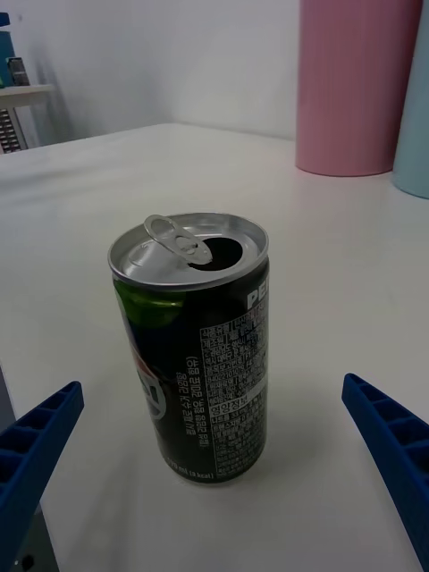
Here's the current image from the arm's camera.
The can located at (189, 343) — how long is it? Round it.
4 in.
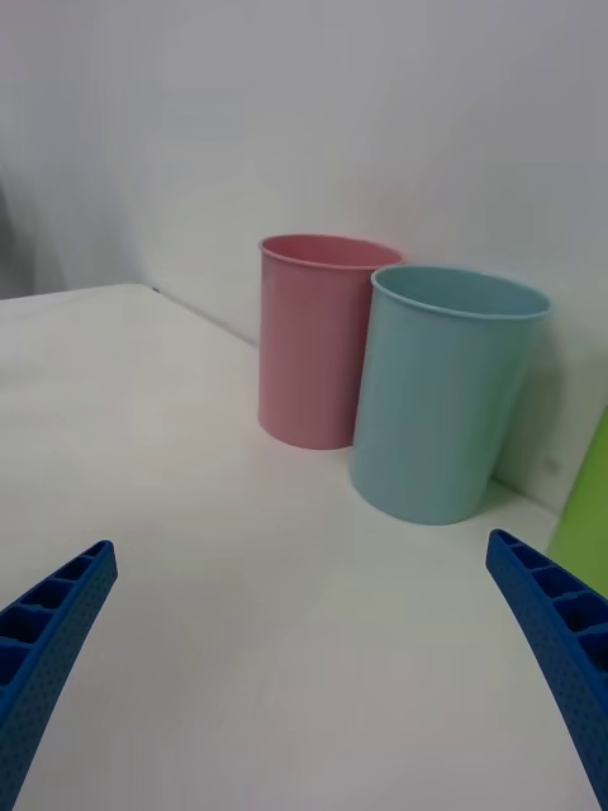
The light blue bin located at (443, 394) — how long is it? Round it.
10 in.
